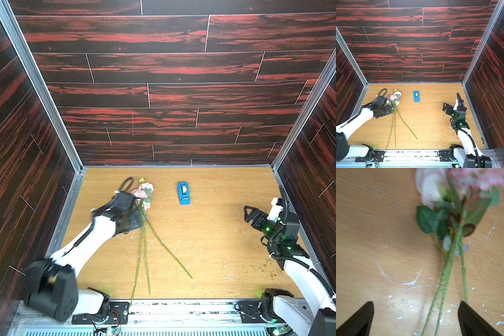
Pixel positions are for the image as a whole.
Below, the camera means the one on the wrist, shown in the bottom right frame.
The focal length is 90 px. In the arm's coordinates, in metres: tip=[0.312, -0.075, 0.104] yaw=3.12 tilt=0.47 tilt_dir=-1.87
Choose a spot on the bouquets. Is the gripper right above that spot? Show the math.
Bouquets: at (450, 211)
Spot straight below the gripper: (407, 278)
Gap right in the picture ≈ 0.074 m
Gap up in the picture ≈ 0.115 m
Picture right, in the arm's axes = (cos(yaw), sin(yaw)) = (cos(3.12), sin(3.12)) = (-1.000, 0.022)
Picture up, in the arm's axes = (-sin(yaw), cos(yaw)) = (-0.022, -1.000)
Move = gap right · picture right + gap up · picture up = 0.074 · (-1.000, 0.022) + 0.115 · (-0.022, -1.000) = (-0.077, -0.113) m
Goal = tip + move = (0.312, -0.075) + (-0.077, -0.113) = (0.235, -0.188) m
Length of the move = √((-0.077)² + (-0.113)²) = 0.137 m
Lined up (within 0.02 m)? 0.137 ≥ 0.02, so no
